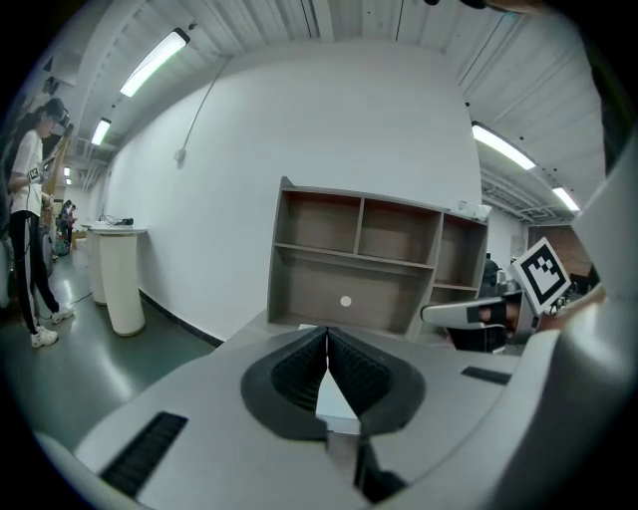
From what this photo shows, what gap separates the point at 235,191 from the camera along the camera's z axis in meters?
0.737

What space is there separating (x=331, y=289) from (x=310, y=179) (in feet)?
1.720

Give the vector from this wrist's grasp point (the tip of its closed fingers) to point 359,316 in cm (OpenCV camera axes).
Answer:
(17.1, 24.2, 55.8)

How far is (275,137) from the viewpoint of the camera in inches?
26.98

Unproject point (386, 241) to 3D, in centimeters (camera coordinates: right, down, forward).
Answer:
(28.4, -5.4, 62.8)

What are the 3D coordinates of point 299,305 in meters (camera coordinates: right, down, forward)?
(-0.105, 0.251, 0.705)

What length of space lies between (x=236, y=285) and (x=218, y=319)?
303mm

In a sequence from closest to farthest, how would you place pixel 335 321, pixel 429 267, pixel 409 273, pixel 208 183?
1. pixel 429 267
2. pixel 409 273
3. pixel 335 321
4. pixel 208 183

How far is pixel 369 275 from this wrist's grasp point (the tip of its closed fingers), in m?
0.580

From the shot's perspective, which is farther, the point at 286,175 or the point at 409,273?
the point at 286,175

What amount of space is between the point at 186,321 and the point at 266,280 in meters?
0.842

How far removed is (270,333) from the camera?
0.524 meters

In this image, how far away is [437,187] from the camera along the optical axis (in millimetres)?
578

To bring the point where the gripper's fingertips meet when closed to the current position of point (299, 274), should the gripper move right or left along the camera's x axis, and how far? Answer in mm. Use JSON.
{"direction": "left", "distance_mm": 109}

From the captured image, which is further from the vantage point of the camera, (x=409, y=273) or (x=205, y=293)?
(x=205, y=293)

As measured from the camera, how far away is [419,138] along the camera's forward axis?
1.874 ft

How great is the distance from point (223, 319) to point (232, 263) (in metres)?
0.376

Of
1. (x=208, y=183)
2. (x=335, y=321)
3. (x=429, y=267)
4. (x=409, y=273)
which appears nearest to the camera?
(x=429, y=267)

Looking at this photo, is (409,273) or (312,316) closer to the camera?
(409,273)

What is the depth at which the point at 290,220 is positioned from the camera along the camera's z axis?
0.672 metres

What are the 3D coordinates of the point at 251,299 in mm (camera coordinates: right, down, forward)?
(-377, 248, 757)

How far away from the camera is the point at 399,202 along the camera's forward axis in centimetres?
49.0

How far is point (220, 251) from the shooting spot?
771mm

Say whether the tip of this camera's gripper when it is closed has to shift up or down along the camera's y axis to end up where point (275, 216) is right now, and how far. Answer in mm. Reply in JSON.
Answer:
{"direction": "up", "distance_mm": 196}

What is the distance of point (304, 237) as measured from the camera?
2.231 ft

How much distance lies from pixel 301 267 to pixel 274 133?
2.450ft

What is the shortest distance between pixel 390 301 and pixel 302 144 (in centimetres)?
87.8
